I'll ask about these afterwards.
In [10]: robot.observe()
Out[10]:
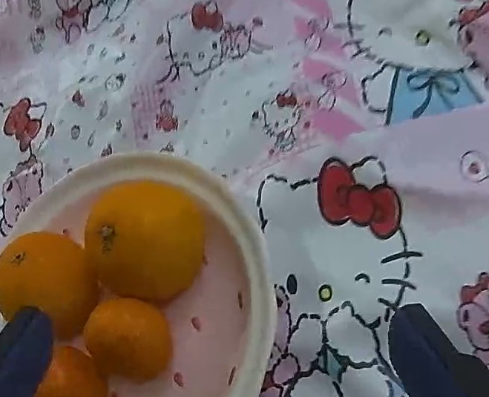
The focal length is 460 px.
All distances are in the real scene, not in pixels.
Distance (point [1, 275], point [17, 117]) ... 6.3in
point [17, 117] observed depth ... 13.3in
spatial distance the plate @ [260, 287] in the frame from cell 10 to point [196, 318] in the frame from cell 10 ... 1.9in
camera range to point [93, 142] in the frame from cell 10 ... 11.7in
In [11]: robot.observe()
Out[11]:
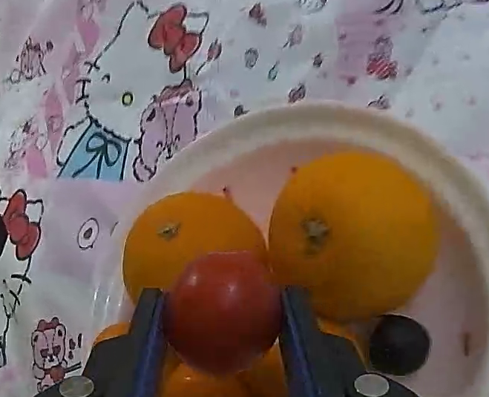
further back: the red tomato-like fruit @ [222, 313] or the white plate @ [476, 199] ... the white plate
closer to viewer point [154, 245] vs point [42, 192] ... point [154, 245]
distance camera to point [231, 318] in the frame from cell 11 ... 4.3in
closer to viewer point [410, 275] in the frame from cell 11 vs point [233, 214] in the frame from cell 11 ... point [410, 275] in the frame from cell 11
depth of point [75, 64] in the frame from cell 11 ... 12.1in
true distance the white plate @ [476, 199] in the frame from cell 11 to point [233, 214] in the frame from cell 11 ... 3.8in
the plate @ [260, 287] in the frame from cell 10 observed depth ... 8.0in
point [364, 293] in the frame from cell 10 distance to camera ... 7.5in
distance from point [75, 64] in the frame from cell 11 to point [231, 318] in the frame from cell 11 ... 10.3in
